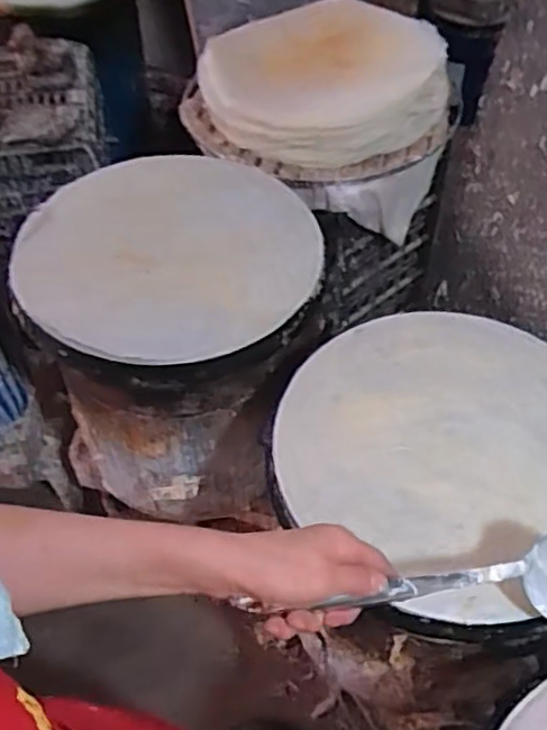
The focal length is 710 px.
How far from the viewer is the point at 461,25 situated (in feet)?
8.20

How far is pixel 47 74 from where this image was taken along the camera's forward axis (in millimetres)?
1361

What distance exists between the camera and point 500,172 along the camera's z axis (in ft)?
3.51

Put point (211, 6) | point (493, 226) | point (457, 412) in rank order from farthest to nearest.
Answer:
1. point (211, 6)
2. point (493, 226)
3. point (457, 412)

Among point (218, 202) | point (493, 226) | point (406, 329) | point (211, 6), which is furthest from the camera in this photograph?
point (211, 6)

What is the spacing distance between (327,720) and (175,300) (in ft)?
3.31

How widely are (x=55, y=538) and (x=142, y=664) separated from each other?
121.2cm

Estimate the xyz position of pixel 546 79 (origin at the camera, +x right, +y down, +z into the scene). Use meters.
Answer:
(0.356, -0.371, 0.943)

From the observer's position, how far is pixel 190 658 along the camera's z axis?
1548 millimetres

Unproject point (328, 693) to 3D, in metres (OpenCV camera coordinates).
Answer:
(0.116, 0.696, 1.461)

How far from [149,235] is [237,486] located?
0.41 meters

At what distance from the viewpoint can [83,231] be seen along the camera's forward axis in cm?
95.3

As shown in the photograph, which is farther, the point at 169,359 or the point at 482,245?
the point at 482,245

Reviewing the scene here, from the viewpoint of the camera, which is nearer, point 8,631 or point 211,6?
point 8,631

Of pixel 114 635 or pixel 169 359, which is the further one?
pixel 114 635

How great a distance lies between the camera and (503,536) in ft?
2.26

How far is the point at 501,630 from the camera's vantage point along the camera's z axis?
2.124ft

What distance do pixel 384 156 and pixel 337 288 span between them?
245mm

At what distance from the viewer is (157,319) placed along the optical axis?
2.800 feet

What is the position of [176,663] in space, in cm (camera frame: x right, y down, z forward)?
(-21.5, 66.2, 154.5)

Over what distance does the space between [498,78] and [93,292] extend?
2.127ft

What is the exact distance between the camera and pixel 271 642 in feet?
5.00

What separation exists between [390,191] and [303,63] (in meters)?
0.27
